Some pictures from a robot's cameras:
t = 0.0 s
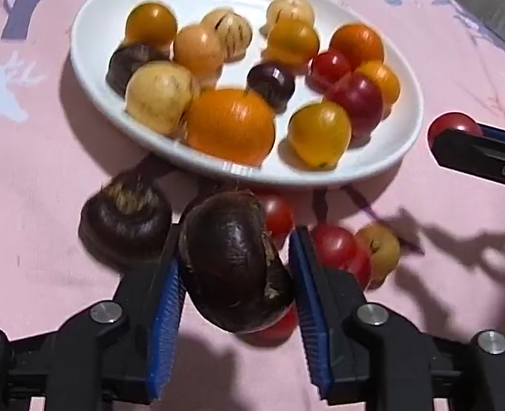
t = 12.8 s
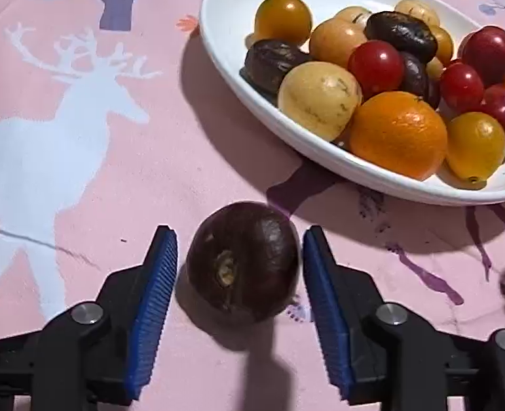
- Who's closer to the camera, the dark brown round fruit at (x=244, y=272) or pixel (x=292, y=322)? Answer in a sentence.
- Between the dark brown round fruit at (x=244, y=272) and pixel (x=292, y=322), the one more in the foreground is the dark brown round fruit at (x=244, y=272).
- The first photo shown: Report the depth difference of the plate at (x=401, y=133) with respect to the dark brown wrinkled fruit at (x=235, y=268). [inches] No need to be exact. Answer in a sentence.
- Along the optical axis, the plate at (x=401, y=133) is offset behind the dark brown wrinkled fruit at (x=235, y=268) by 6 inches.
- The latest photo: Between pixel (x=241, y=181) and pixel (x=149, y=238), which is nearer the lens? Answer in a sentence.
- Pixel (x=149, y=238) and pixel (x=241, y=181) differ in depth, and the closer of them is pixel (x=149, y=238).
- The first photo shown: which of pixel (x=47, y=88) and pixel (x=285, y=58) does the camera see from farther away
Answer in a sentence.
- When pixel (x=47, y=88) and pixel (x=285, y=58) are compared by camera distance, the farther is pixel (x=285, y=58).
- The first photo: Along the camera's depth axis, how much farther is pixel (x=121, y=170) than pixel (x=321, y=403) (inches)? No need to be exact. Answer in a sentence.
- Taking pixel (x=321, y=403) as the reference, pixel (x=121, y=170) is farther away by 2 inches.
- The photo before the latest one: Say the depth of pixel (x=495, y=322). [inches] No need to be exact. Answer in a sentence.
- Looking through the camera, pixel (x=495, y=322) is about 8 inches away.
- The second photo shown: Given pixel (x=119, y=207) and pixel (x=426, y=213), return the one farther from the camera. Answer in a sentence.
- Seen from the camera, of pixel (x=119, y=207) and pixel (x=426, y=213) the further one is pixel (x=426, y=213).
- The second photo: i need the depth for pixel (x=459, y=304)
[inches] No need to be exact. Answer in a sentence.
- Measured from the camera, pixel (x=459, y=304) is 7 inches away.
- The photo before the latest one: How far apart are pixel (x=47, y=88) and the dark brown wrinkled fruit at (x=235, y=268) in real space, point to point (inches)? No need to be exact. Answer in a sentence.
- The dark brown wrinkled fruit at (x=235, y=268) lies at a distance from pixel (x=47, y=88) of about 8 inches.
